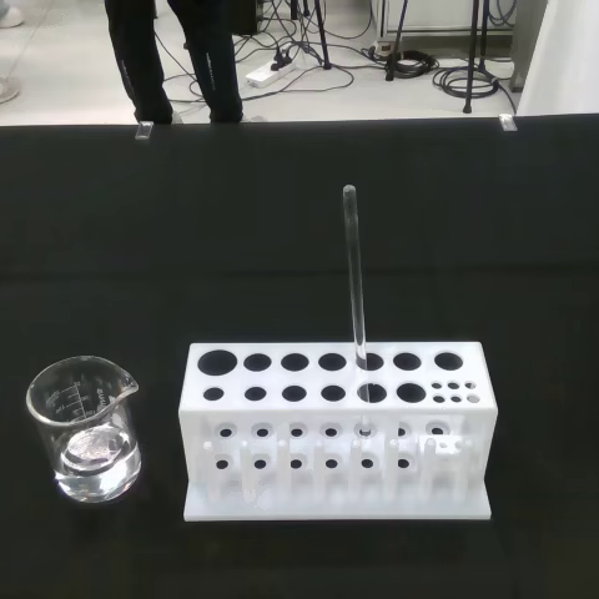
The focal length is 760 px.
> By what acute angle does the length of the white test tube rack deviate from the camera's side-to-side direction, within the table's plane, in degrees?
1°
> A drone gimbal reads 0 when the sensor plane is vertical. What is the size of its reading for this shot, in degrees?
40°
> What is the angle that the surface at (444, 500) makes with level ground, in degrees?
40°
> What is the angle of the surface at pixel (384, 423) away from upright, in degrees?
2°
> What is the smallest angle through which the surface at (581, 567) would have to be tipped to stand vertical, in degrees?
90°
